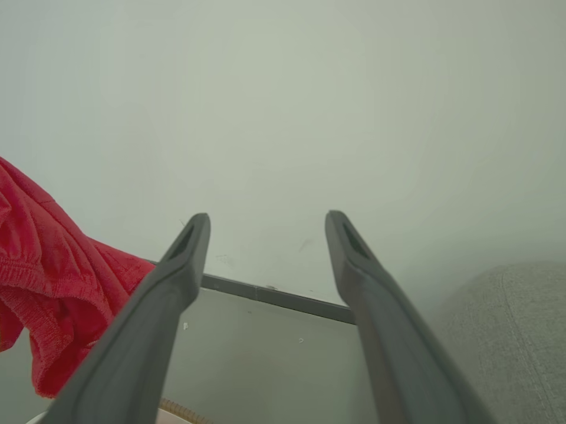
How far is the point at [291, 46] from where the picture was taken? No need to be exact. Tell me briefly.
37 cm or so.
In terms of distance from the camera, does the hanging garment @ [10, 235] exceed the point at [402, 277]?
no
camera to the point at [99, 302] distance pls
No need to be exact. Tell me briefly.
Close to 21 cm.
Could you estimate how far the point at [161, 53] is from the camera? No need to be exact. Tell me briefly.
42 cm, roughly.
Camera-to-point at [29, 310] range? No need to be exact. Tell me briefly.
It's 19 cm away.
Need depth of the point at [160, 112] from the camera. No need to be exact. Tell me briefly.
Maybe 47 cm.
